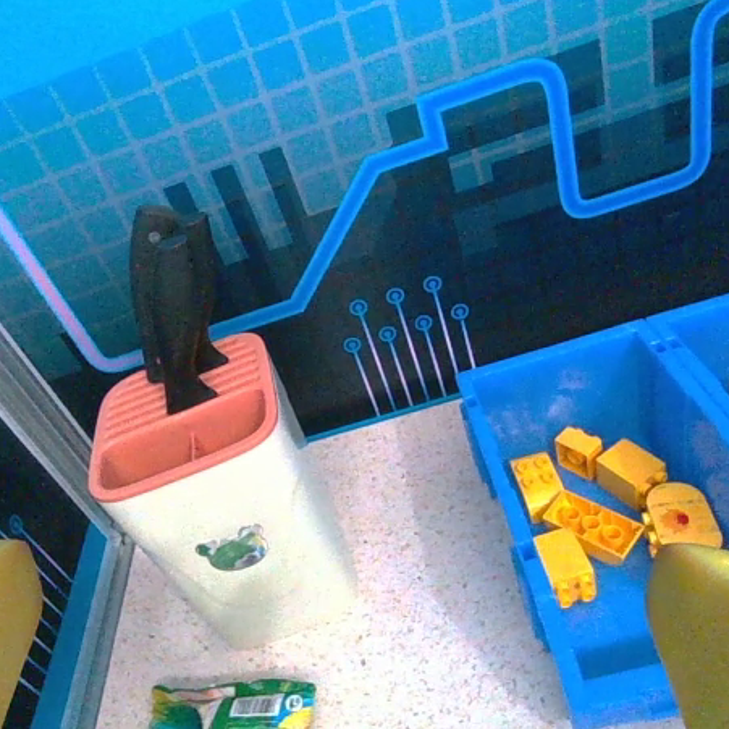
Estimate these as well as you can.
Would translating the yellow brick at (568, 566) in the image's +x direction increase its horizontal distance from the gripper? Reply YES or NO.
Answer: YES
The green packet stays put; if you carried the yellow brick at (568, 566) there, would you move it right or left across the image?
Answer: Left
